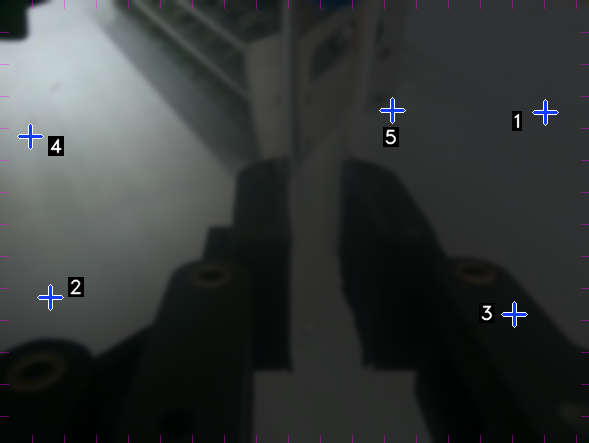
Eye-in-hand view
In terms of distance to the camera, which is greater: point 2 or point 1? point 1
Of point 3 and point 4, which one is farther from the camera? point 4
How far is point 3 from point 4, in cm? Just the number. 32.1
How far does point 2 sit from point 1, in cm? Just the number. 29.2
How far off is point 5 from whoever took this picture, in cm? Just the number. 30.1
